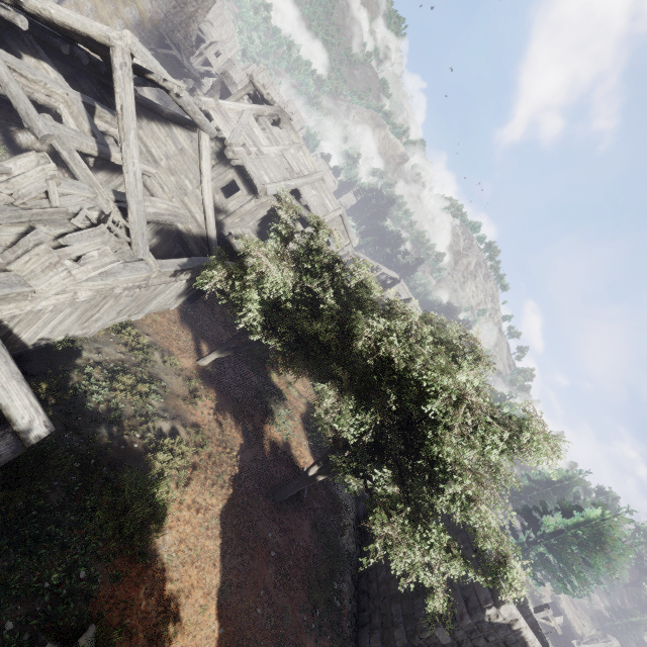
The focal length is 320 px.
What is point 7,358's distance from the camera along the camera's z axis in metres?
5.09

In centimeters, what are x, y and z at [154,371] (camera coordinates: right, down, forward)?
(-581, 165, 1109)

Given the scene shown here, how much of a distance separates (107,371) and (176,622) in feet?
21.6

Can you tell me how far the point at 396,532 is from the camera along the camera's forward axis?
7.15 metres

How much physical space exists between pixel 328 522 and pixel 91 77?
19.4 metres

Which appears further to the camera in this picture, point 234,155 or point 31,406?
point 234,155

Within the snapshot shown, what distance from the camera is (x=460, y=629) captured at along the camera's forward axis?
32.0 feet

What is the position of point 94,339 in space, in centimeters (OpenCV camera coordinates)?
(-730, 50, 1032)

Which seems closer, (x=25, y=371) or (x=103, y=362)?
(x=25, y=371)

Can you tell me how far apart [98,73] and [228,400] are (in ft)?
41.9

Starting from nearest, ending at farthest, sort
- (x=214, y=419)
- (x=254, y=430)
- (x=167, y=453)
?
(x=167, y=453) → (x=214, y=419) → (x=254, y=430)

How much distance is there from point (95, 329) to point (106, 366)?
1.25 meters

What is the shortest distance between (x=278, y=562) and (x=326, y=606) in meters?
2.51

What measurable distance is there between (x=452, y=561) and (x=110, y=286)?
1038 cm

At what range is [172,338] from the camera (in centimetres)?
1328

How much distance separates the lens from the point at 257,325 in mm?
10930

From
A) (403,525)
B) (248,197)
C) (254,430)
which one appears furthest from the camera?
(248,197)

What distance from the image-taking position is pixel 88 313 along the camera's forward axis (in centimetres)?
886

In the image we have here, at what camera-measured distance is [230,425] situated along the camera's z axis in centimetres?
1195

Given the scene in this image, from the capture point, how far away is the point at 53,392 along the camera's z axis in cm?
791

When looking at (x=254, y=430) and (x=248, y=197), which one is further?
(x=248, y=197)

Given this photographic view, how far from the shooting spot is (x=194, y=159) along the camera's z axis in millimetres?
12969

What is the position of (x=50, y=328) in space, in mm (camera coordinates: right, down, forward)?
(-6789, 113, 8031)
